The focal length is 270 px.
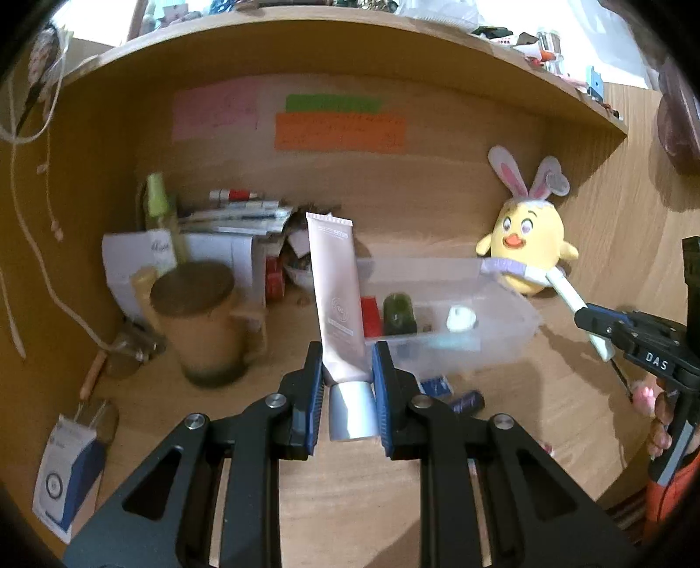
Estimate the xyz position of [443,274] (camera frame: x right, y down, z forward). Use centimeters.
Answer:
(14.5, -1.3, 39.5)

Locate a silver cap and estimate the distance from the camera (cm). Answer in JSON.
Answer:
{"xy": [352, 411], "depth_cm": 9.4}

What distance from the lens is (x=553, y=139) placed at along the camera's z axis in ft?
1.213

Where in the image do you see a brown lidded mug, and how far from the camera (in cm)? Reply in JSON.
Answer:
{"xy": [204, 323], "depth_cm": 21.1}

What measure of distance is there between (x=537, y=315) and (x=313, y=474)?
0.992 feet

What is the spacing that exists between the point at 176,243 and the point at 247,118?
0.758 ft

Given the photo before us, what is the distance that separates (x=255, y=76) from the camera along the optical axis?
30.2cm

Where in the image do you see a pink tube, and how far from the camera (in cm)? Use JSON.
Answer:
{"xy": [335, 297], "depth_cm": 12.5}

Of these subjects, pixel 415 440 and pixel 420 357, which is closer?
pixel 415 440

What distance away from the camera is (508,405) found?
0.806 ft

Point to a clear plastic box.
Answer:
[495,323]

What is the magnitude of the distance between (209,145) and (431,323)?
0.440m

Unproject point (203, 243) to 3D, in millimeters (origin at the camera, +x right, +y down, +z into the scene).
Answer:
(-167, -45, 273)

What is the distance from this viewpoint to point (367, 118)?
369 millimetres

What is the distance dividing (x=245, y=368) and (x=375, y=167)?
1.174 ft

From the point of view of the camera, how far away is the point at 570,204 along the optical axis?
0.370 metres

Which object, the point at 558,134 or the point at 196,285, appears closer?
the point at 196,285

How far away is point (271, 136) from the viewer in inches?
14.22

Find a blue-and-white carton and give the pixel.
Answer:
(66, 472)

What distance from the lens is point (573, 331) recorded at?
0.345 metres

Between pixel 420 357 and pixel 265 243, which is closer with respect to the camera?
pixel 420 357

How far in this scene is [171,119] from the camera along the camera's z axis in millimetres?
303
